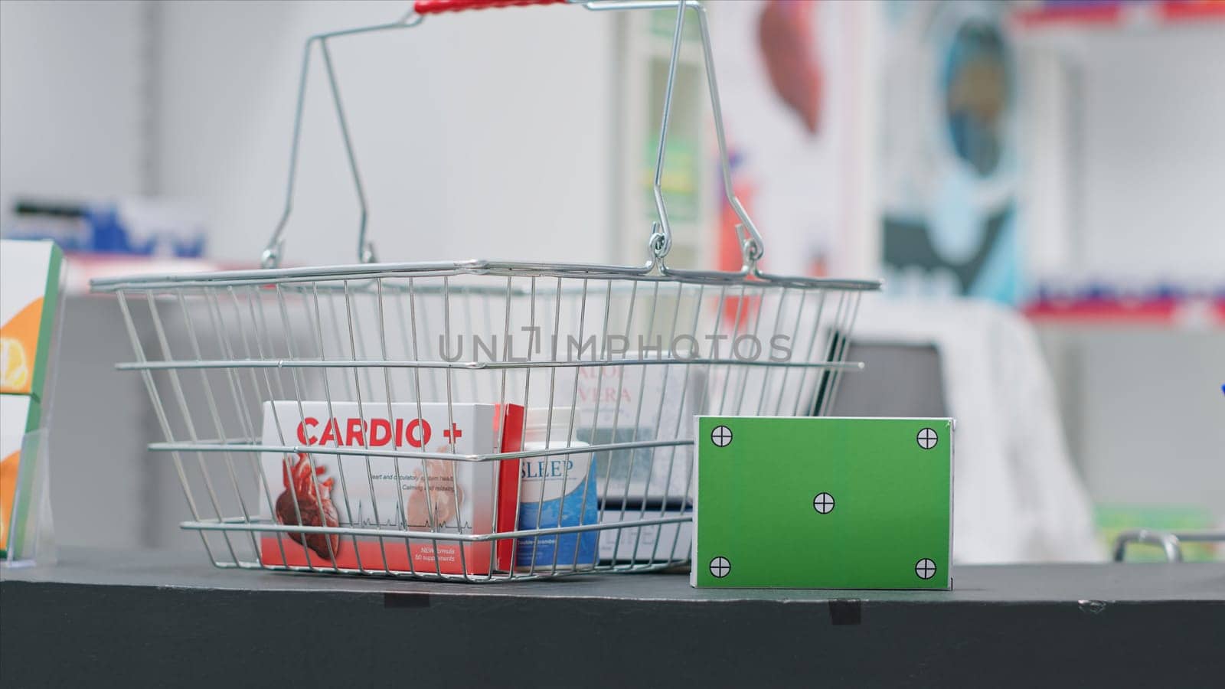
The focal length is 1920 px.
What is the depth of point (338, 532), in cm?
96.8
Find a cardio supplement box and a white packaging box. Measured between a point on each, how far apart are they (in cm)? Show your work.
Cardio supplement box: pixel (387, 484), depth ≈ 97.6 cm
White packaging box: pixel (637, 421), depth ≈ 100.1 cm
Offset in the image plane ≈ 13.1 cm
Depth offset = 100.1 - 97.6 = 2.5 cm
Total distance = √(offset in the image plane² + depth offset²) = √(13.1² + 2.5²) = 13.3 cm
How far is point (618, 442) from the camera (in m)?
1.060
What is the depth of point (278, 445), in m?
1.006
